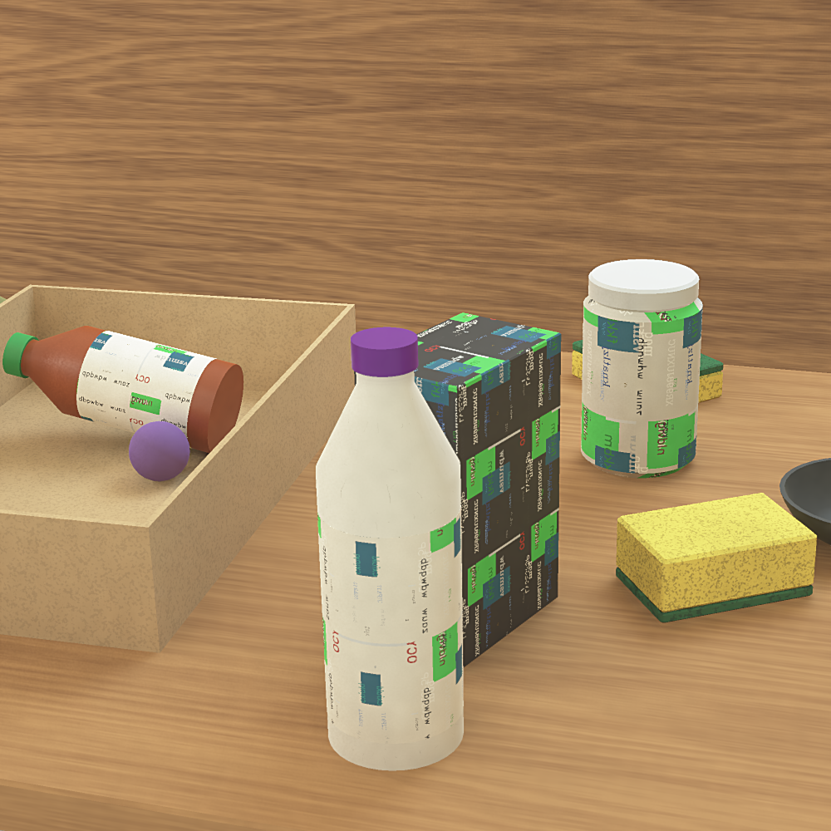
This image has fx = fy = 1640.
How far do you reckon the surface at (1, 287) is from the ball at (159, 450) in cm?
Close to 63.5 cm.
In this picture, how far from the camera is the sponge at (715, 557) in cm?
Approximately 89.4 cm.
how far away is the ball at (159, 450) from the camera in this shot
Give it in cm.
Depth: 106.2 cm.
